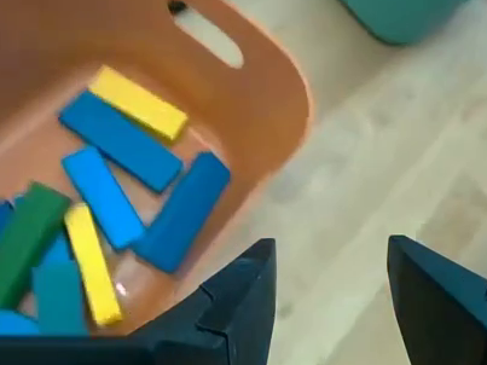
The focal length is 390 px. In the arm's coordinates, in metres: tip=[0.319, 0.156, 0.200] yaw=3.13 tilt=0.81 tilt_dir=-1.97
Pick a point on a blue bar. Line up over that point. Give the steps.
Blue bar: pixel (87, 169)
Going straight down, the gripper lands at: (206, 318)
Gap right in the image ~ -0.092 m
Gap up in the image ~ 0.094 m
Image right, in the arm's axes = (cos(yaw), sin(yaw)) = (cos(3.13), sin(3.13)) = (-1.000, 0.012)
Image up, in the arm's axes = (-sin(yaw), cos(yaw)) = (-0.012, -1.000)
Move = gap right * image right + gap up * image up = -0.092 * (-1.000, 0.012) + 0.094 * (-0.012, -1.000) = (0.091, -0.095) m
New position = tip + move = (0.319, 0.156) + (0.091, -0.095) = (0.410, 0.061) m
Length of the move = sqrt(0.091**2 + (-0.095)**2) = 0.132 m
Lined up before moving (within 0.02 m)? 0.132 >= 0.02, so no
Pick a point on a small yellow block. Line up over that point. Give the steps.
Small yellow block: pixel (157, 115)
Going straight down, the gripper lands at: (206, 318)
Gap right in the image ~ -0.053 m
Gap up in the image ~ 0.145 m
Image right, in the arm's axes = (cos(yaw), sin(yaw)) = (cos(3.13), sin(3.13)) = (-1.000, 0.012)
Image up, in the arm's axes = (-sin(yaw), cos(yaw)) = (-0.012, -1.000)
Move = gap right * image right + gap up * image up = -0.053 * (-1.000, 0.012) + 0.145 * (-0.012, -1.000) = (0.051, -0.146) m
New position = tip + move = (0.319, 0.156) + (0.051, -0.146) = (0.370, 0.010) m
Length of the move = sqrt(0.051**2 + (-0.146)**2) = 0.155 m
Lined up before moving (within 0.02 m)? 0.155 >= 0.02, so no
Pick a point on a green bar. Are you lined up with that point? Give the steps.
Green bar: pixel (1, 285)
Going straight down, the gripper lands at: (206, 318)
Gap right in the image ~ -0.123 m
Gap up in the image ~ 0.013 m
Image right, in the arm's axes = (cos(yaw), sin(yaw)) = (cos(3.13), sin(3.13)) = (-1.000, 0.012)
Image up, in the arm's axes = (-sin(yaw), cos(yaw)) = (-0.012, -1.000)
Move = gap right * image right + gap up * image up = -0.123 * (-1.000, 0.012) + 0.013 * (-0.012, -1.000) = (0.123, -0.014) m
New position = tip + move = (0.319, 0.156) + (0.123, -0.014) = (0.442, 0.142) m
Length of the move = sqrt(0.123**2 + (-0.014)**2) = 0.124 m
Lined up (within 0.02 m)? 0.124 >= 0.02, so no
